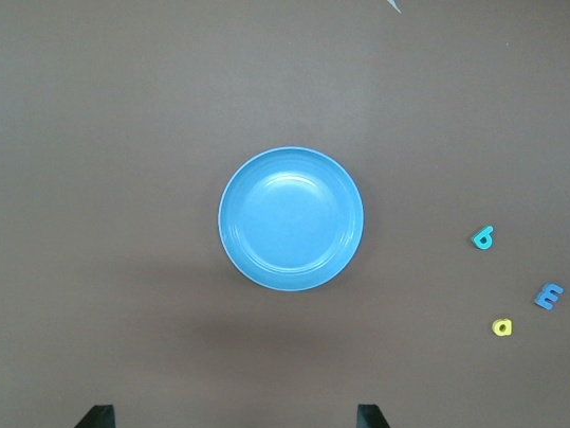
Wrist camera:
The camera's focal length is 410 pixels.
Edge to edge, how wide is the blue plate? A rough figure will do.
Roughly 196 mm.
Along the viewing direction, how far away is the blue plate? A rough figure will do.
I'd say 573 mm.
